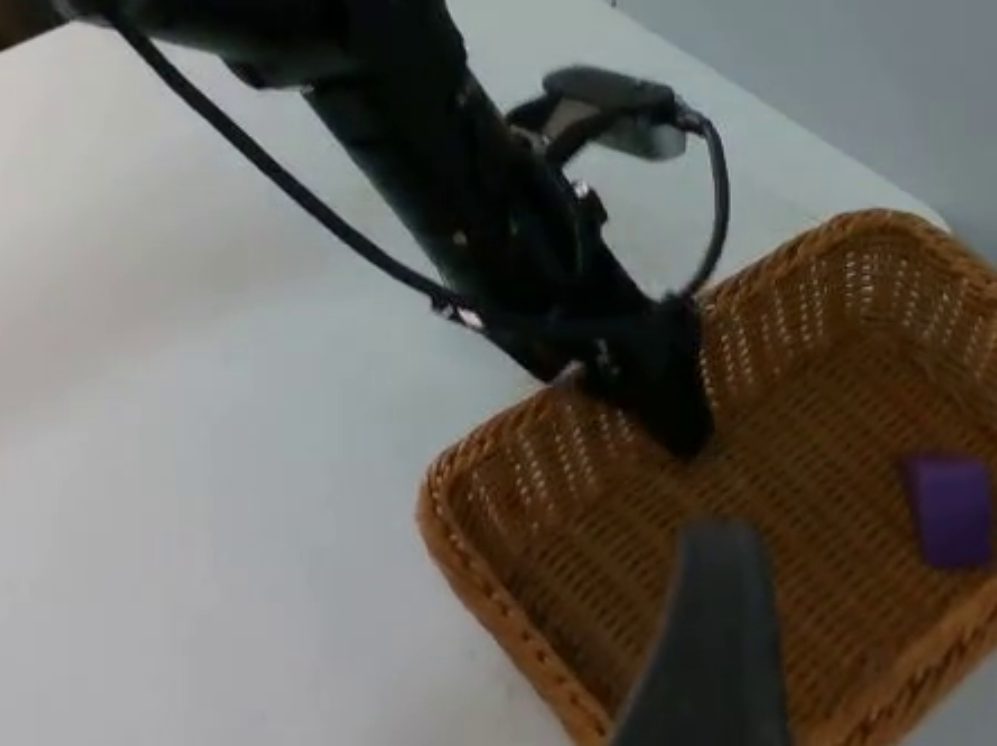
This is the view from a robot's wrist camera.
Input: Would the block make it through a 0.9 in-wide passage?
Output: No.
Input: Measure the block at (x=948, y=507) to the basket at (x=478, y=536), straight line. (in inches)
Output: 8.3 in.
